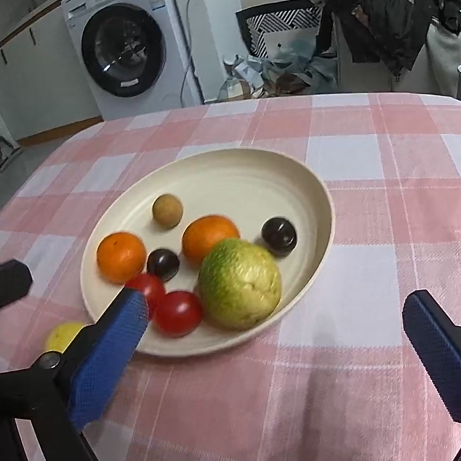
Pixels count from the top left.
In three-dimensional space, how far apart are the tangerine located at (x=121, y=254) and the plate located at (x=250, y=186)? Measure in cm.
About 13.0 cm.

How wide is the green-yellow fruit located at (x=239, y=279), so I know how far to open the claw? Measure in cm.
About 4.8 cm.

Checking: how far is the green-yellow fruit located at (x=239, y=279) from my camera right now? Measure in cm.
About 16.8 cm.

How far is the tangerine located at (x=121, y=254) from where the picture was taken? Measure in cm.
About 22.1 cm.

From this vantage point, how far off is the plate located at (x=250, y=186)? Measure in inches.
About 11.4 in.

